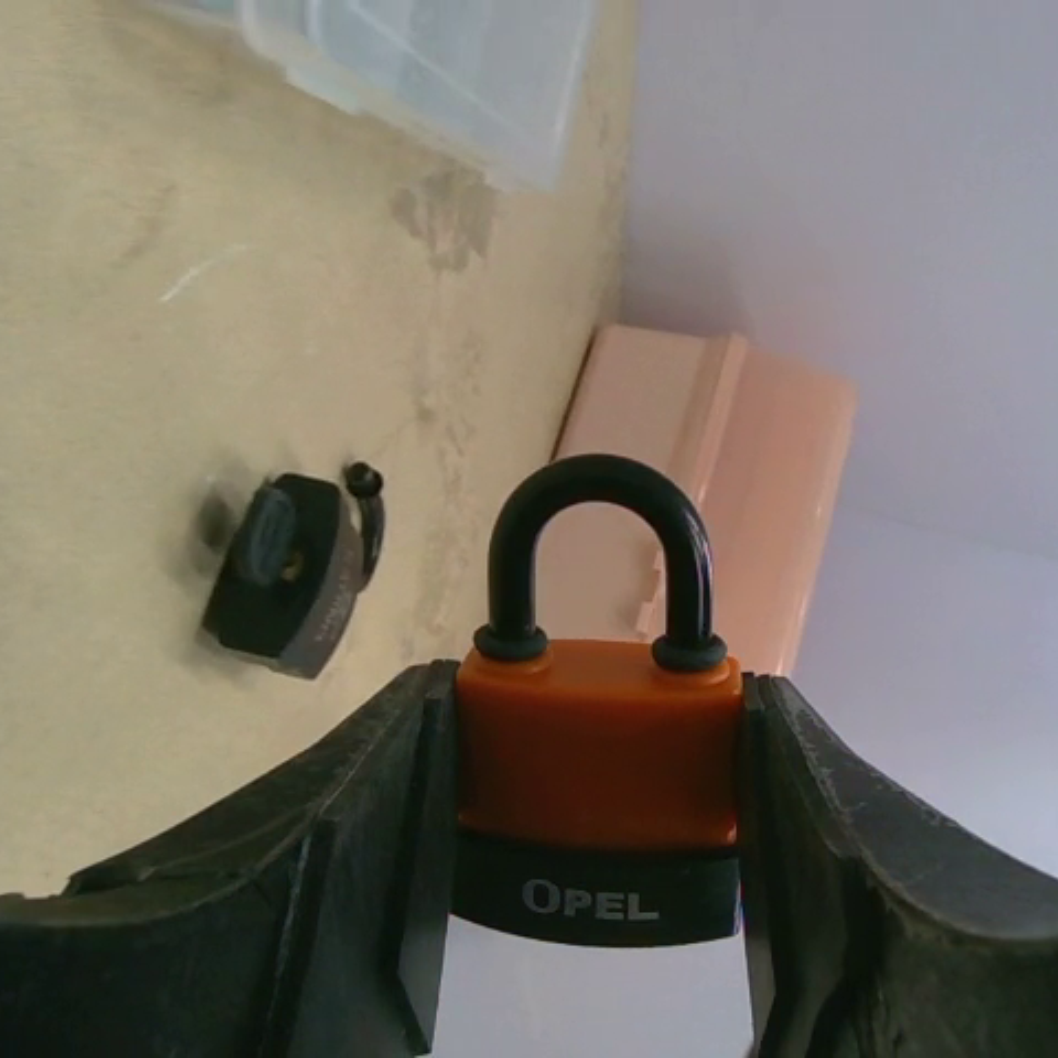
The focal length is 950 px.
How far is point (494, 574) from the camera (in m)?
0.135
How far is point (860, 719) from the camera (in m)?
0.924
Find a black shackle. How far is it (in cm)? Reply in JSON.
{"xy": [583, 479], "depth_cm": 13.0}
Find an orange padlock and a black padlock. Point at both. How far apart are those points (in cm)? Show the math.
Orange padlock: pixel (596, 721), depth ≈ 12.9 cm
Black padlock: pixel (298, 560), depth ≈ 28.2 cm
Offset in the image plane ≈ 10.0 cm
Depth offset = 28.2 - 12.9 = 15.3 cm
Total distance = sqrt(offset in the image plane^2 + depth offset^2) = sqrt(10.0^2 + 15.3^2) = 18.3 cm
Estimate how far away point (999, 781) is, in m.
0.882
